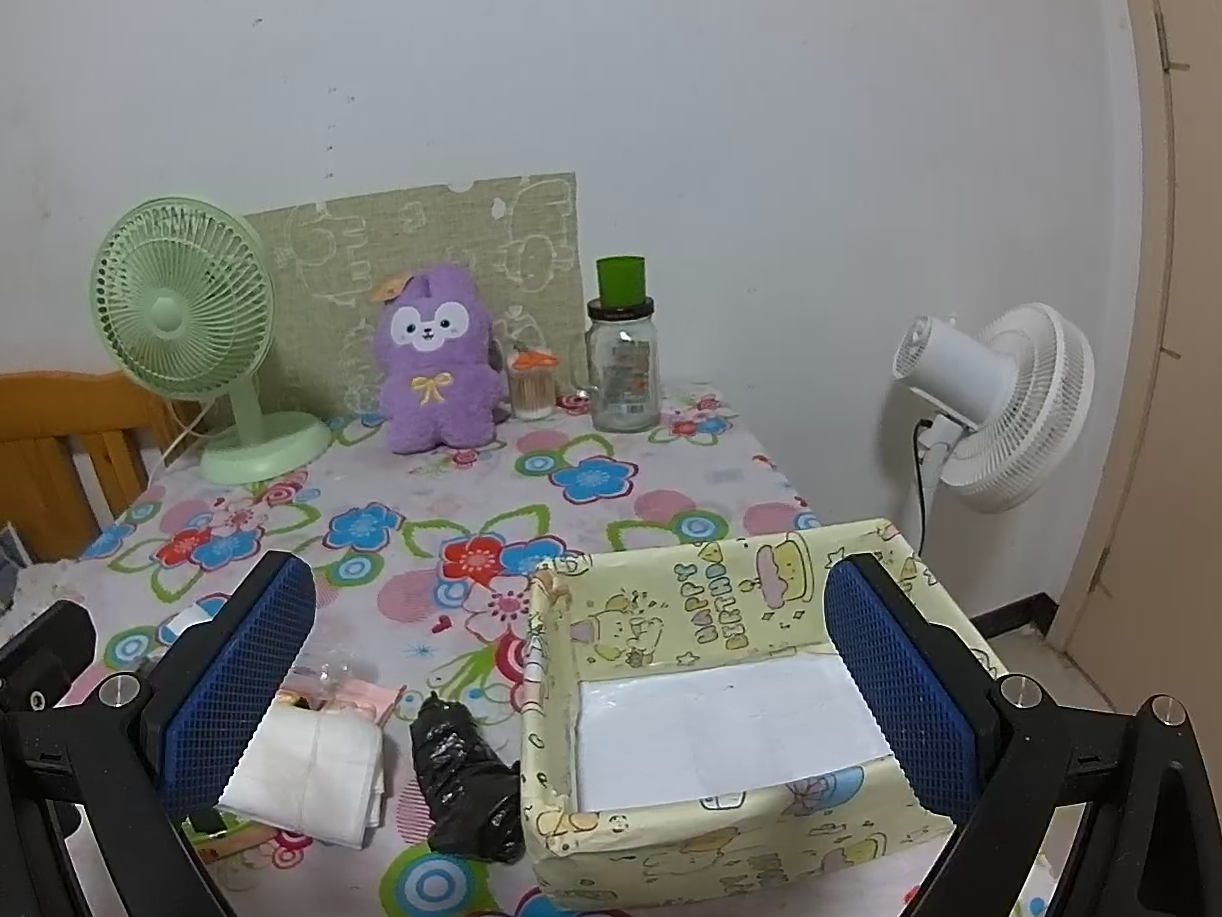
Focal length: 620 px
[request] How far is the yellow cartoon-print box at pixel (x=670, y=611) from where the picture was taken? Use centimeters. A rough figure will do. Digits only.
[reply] 31
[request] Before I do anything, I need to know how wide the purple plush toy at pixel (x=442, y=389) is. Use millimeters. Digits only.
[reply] 127
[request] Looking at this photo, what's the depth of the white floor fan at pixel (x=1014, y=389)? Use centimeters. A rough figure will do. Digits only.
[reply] 63
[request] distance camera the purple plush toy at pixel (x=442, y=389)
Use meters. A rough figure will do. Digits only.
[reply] 0.66
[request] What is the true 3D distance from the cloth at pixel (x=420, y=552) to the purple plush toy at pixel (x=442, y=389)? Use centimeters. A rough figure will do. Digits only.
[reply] 22
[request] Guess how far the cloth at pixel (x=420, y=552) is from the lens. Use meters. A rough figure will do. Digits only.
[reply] 0.49
